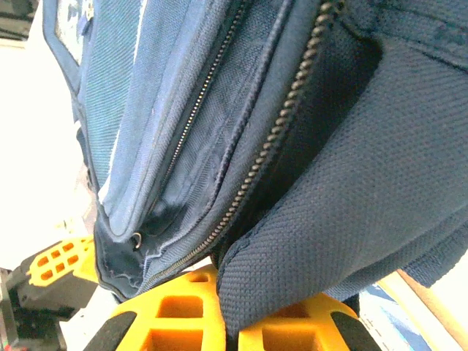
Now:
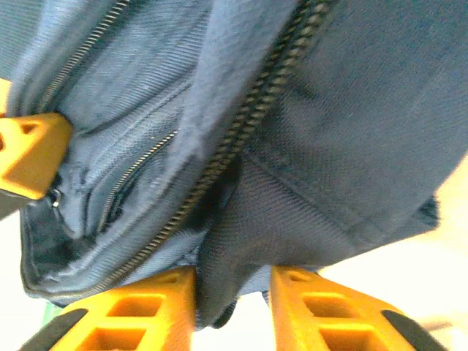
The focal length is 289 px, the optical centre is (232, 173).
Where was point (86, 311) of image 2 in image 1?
on the gripper
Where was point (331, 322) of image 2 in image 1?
on the gripper
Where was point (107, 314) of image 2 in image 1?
on the gripper
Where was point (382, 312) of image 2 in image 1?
on the gripper
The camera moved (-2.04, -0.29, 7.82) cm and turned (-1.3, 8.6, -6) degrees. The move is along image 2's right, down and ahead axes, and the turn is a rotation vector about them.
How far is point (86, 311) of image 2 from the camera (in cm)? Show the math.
Same point in image 1: it moves with the camera, so can't triangulate
Depth ~ 6.4 cm
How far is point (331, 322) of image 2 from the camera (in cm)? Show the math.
Same point in image 1: it moves with the camera, so can't triangulate
Depth ~ 6.0 cm
